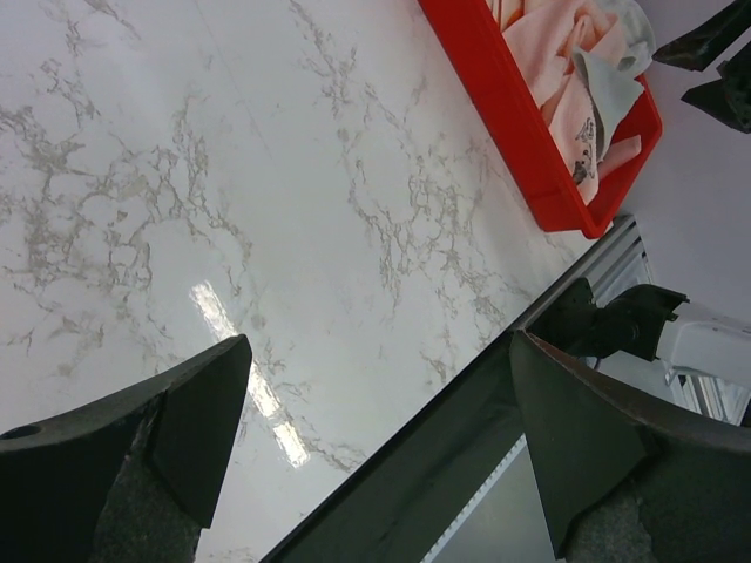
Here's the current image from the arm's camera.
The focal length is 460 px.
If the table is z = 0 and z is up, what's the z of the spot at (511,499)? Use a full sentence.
Relative to the table, the height of the spot at (511,499) is 0.0 cm.
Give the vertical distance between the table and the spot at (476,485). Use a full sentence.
Relative to the table, the height of the spot at (476,485) is 0.0 cm.
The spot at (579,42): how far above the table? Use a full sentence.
The spot at (579,42) is 9.8 cm above the table.
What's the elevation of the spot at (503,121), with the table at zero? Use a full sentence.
Relative to the table, the height of the spot at (503,121) is 2.9 cm.
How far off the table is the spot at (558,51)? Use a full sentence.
Measured up from the table, the spot at (558,51) is at 8.7 cm.
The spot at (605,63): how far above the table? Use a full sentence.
Relative to the table, the height of the spot at (605,63) is 11.3 cm.
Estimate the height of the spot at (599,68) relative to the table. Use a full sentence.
Relative to the table, the height of the spot at (599,68) is 11.1 cm.
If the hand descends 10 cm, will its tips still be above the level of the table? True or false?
True.
